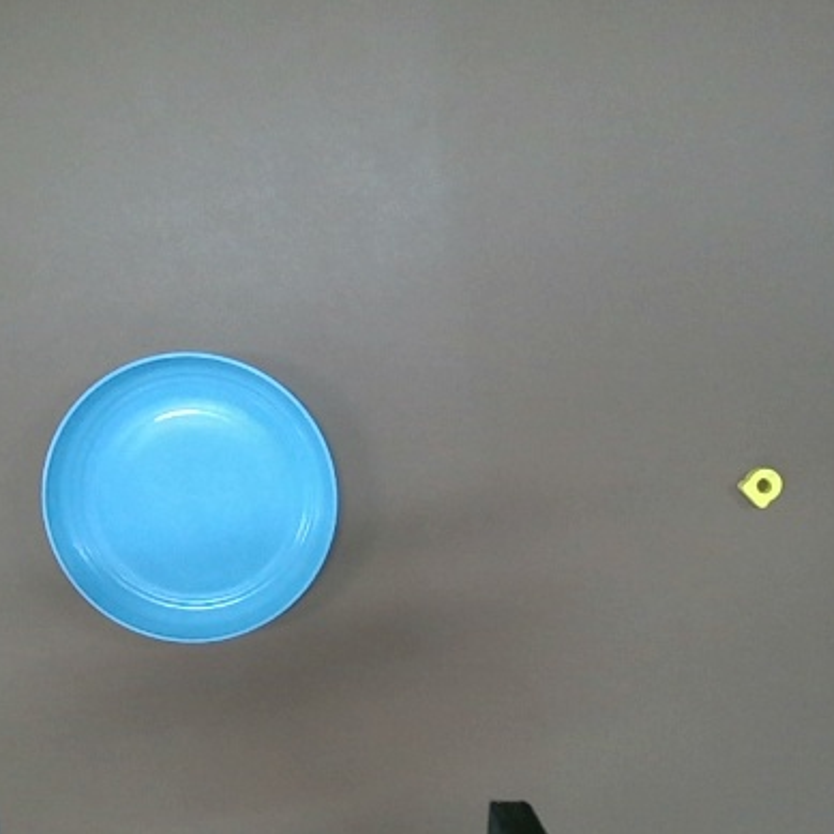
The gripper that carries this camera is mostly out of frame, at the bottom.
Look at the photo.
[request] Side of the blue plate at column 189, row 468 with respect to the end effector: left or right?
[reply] Left
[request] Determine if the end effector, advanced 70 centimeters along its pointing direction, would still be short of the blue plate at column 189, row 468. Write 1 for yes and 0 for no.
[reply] 0
